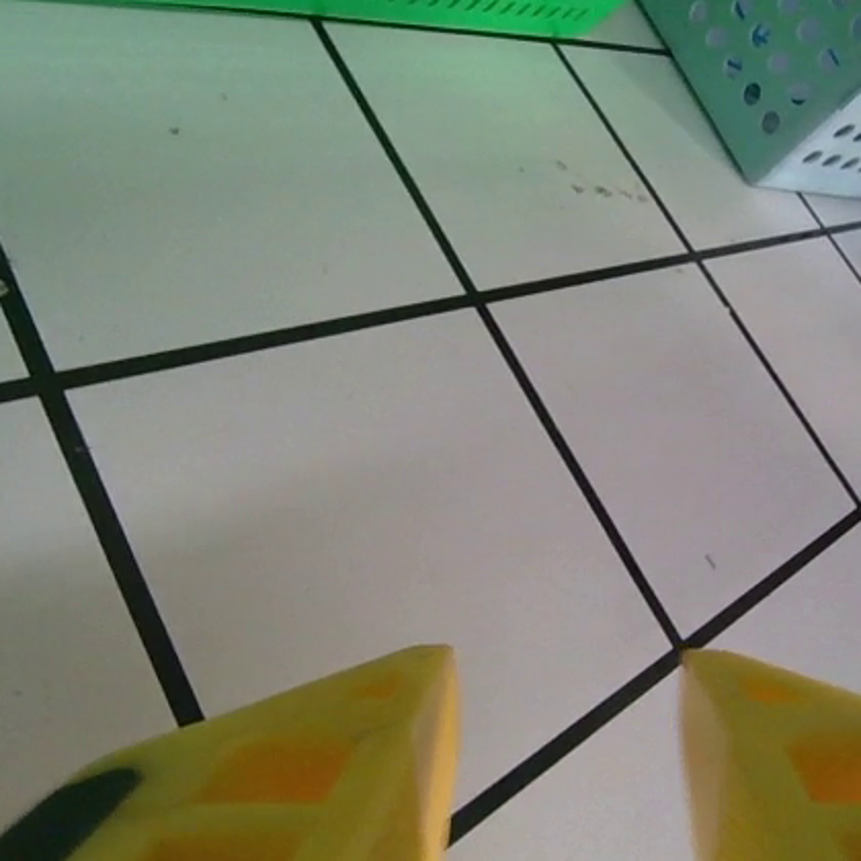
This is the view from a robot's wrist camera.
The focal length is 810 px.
With the least rotation, the arm should get the pale blue basket seen at (855, 52) off the edge of the image. Should the camera yaw left or right?
Left
Is the pale blue basket seen at (855, 52) closer to the image's left edge than to its right edge?
No
